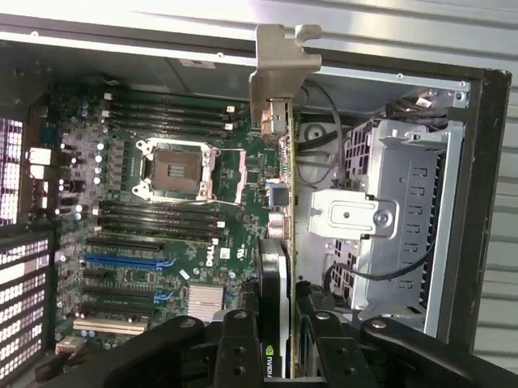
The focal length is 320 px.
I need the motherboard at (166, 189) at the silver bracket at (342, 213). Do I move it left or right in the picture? right
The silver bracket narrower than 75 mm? yes
